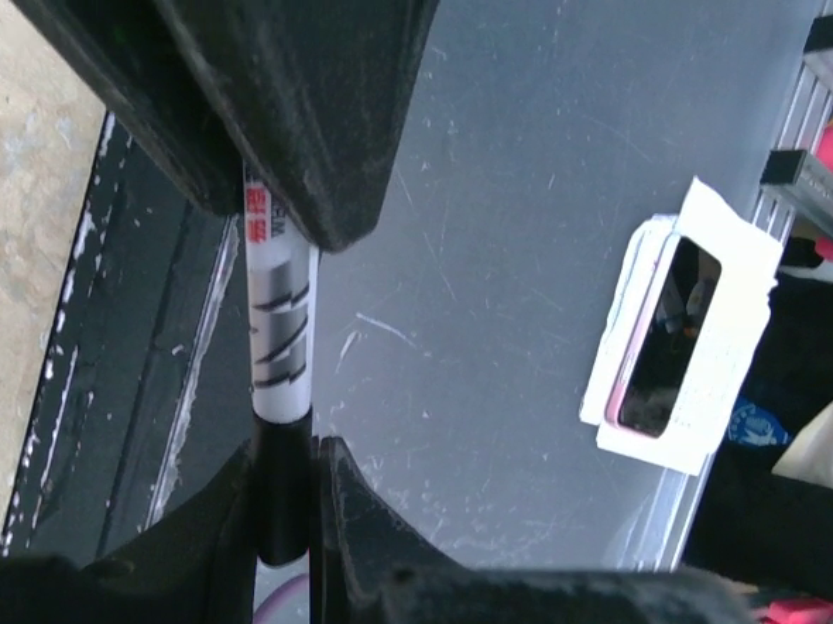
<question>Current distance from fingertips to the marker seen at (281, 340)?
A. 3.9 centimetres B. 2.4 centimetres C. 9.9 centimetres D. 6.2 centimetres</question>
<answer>D</answer>
